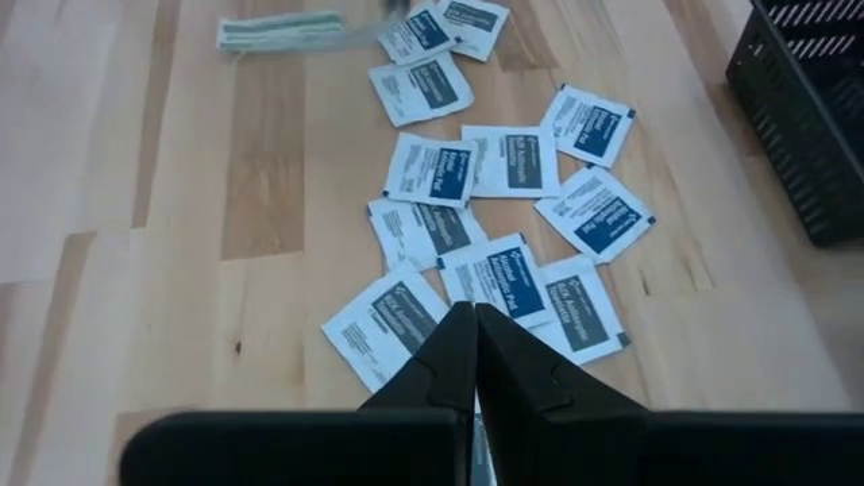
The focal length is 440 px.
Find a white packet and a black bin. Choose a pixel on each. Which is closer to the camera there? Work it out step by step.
White packet: at (598, 215), depth ≈ 25.0 cm
Black bin: at (797, 66), depth ≈ 22.4 cm
Depths: 22.4 < 25.0
Closer to the camera: black bin
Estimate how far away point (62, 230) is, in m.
0.245
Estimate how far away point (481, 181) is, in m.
0.258
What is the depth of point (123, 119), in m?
0.276
